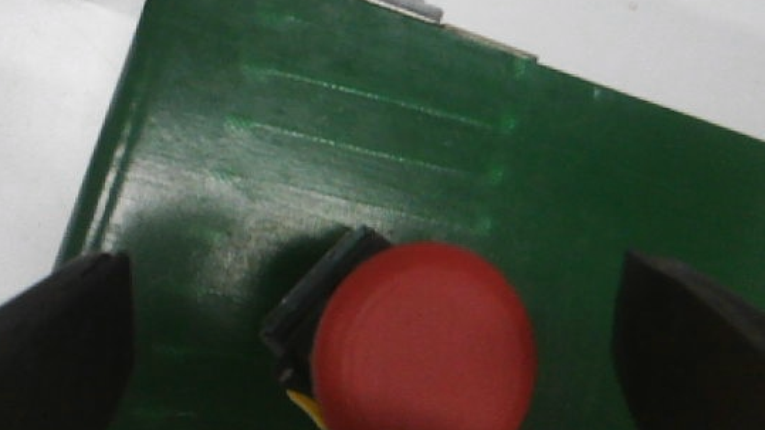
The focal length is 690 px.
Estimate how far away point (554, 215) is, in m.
0.203
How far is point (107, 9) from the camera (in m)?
0.247
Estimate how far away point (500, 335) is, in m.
0.114
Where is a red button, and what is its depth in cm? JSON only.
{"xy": [425, 352], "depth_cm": 11.1}
